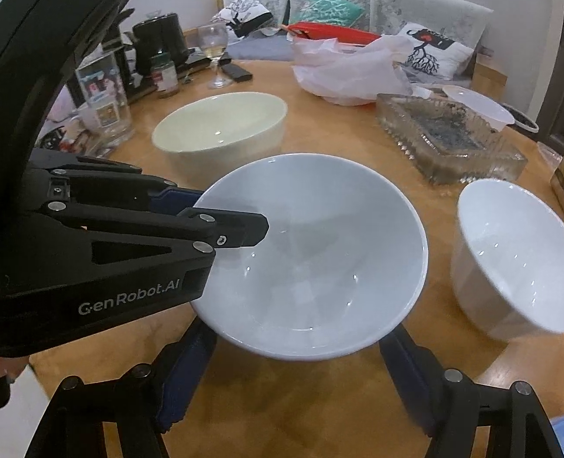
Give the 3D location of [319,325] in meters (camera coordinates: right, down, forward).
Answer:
(0.018, 0.048, 0.128)

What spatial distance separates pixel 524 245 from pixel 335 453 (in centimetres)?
19.9

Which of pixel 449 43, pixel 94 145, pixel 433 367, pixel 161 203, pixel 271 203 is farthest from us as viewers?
pixel 449 43

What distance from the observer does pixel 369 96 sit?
1.029ft

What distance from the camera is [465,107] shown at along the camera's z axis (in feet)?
0.959

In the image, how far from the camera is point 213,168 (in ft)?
0.616

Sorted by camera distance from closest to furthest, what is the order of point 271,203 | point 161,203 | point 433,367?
point 433,367 < point 161,203 < point 271,203

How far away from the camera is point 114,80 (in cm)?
28.3

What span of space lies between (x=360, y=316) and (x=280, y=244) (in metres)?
0.065

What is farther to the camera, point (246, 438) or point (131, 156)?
point (131, 156)

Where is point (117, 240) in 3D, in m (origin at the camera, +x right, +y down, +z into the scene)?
(-0.047, 0.002, 0.066)

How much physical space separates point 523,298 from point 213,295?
212 millimetres

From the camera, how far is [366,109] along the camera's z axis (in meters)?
0.358

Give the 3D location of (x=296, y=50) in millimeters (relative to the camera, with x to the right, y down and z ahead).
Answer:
(19, -279, 352)

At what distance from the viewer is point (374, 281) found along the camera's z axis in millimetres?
126

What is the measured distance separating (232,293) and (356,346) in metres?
0.069

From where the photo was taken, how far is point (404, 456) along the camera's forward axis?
94 mm

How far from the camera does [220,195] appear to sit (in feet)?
0.453

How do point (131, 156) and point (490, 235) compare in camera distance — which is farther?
point (131, 156)

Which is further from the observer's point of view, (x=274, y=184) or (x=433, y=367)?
(x=274, y=184)

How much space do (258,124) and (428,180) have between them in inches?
6.95

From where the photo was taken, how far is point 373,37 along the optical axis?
12.40 inches

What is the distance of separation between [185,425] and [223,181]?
139mm
